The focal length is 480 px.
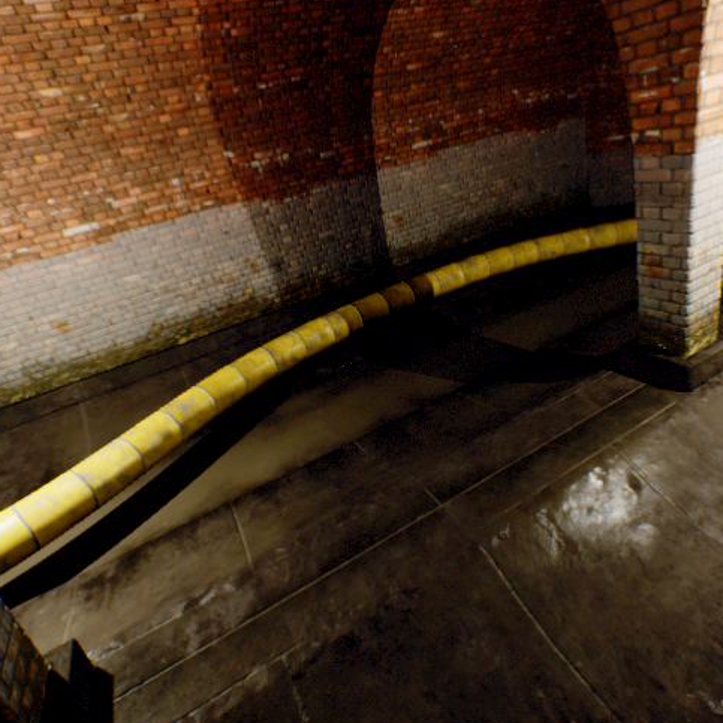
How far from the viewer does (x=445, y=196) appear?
7990mm

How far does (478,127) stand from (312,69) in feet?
10.2

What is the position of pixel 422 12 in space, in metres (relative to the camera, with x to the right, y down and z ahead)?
(0.85, -4.77, 6.25)

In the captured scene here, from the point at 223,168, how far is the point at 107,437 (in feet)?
12.2

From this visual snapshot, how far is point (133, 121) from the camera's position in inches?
223

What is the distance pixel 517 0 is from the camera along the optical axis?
6.76 m

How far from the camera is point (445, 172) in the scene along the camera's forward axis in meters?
7.84

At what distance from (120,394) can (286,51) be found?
4.89 metres

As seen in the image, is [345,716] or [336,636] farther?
[336,636]

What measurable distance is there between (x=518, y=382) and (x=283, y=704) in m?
3.57

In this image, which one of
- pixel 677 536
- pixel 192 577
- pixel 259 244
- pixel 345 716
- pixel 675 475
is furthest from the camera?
pixel 259 244

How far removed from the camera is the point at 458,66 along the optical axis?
7149 mm

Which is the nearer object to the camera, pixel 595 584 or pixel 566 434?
pixel 595 584

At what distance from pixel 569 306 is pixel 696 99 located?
4.10 metres

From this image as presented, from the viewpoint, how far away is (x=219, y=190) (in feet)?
21.2

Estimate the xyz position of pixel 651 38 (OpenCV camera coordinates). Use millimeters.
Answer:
(1893, -2107, 2903)

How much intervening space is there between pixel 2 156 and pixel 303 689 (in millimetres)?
5997

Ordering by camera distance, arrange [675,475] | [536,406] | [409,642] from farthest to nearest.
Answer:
[536,406] > [675,475] > [409,642]

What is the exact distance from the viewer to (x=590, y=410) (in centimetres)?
378

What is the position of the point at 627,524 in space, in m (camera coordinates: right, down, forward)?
(1.69, 1.02, 3.00)

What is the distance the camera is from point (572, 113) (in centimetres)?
856

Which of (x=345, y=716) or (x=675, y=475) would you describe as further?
(x=675, y=475)

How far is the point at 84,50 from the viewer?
4.93 meters
